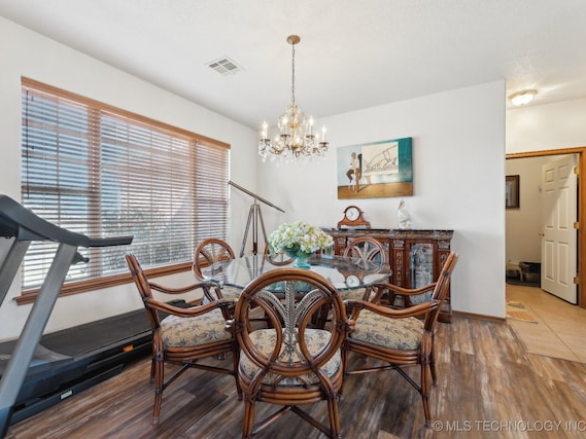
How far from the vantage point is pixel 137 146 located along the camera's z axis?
3.02m

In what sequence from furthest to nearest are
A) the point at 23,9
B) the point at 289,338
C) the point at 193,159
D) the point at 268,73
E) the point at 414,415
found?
the point at 193,159
the point at 268,73
the point at 23,9
the point at 414,415
the point at 289,338

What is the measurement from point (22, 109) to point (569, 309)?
615 cm

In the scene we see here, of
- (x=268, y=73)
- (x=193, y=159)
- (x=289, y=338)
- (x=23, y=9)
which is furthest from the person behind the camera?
(x=193, y=159)

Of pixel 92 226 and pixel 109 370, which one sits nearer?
pixel 109 370

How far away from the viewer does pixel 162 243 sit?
3.26 m

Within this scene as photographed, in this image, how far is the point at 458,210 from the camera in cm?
333

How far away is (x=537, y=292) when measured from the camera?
433 cm

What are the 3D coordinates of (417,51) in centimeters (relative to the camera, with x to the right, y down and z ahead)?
(115, -155, 257)

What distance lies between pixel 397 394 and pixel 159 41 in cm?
334

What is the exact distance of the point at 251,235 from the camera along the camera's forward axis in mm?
4583

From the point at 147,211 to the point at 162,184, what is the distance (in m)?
0.37

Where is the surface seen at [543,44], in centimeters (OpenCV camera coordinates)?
(219, -154, 245)

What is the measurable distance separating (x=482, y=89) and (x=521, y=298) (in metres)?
3.00

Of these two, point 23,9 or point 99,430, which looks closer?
point 99,430

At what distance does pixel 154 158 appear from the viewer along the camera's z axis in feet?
10.5

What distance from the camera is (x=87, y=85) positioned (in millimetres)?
2569

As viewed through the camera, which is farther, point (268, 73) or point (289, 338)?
point (268, 73)

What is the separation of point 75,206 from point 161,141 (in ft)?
3.91

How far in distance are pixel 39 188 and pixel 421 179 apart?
3953 millimetres

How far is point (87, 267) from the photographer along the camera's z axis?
257 centimetres

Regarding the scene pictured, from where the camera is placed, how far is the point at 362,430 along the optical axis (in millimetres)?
1546

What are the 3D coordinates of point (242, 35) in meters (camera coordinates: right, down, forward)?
(-0.42, -1.54, 2.31)
